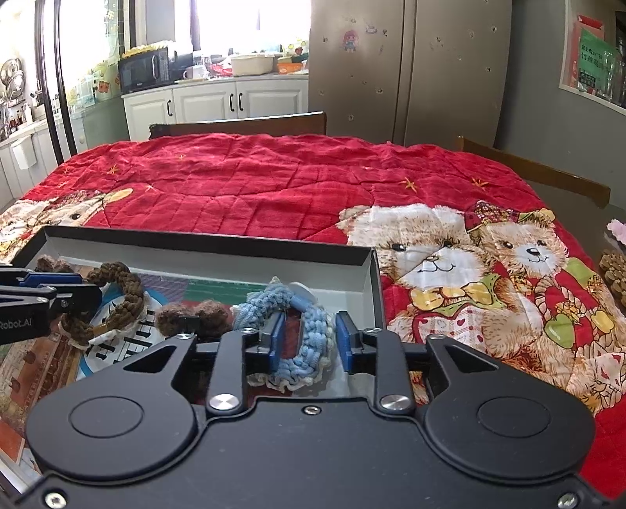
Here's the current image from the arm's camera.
<question>Is the spot at (500, 334) located more distant from the camera compared to the blue scrunchie seen at (308, 325)?
1. No
2. Yes</question>
<answer>2.</answer>
<question>the spot at (353, 221) further from lens than the spot at (108, 405)
1. Yes
2. No</question>
<answer>1.</answer>
<question>In terms of depth, which comes first from the camera: the spot at (179, 28) or the spot at (355, 269)?
1. the spot at (179, 28)
2. the spot at (355, 269)</question>
<answer>2.</answer>
<question>I'd like to know which is nearer the camera: the spot at (108, 43) or the spot at (466, 323).
1. the spot at (466, 323)
2. the spot at (108, 43)</question>
<answer>1.</answer>
<question>Judging from the image, how far is the spot at (466, 323) from the blue scrunchie seen at (308, 325)?
1. 4 inches
2. 2 inches
3. 21 inches
4. 10 inches</question>
<answer>1.</answer>
